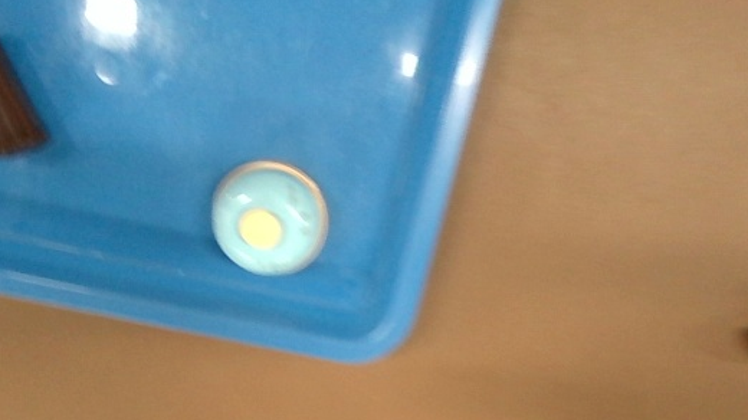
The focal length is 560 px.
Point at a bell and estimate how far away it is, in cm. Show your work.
Location: (271, 217)
Endpoints: (212, 218), (327, 218)
Size in pixels = 327 - 212 = 115 px
Physical size ~ 6.1 cm
Distance from the camera = focal length * physical size / size in pixels = 560 * 6.1 / 115 = 29.7 cm
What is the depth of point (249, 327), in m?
0.322
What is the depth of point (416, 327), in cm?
36.0
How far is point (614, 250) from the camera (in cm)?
34.9
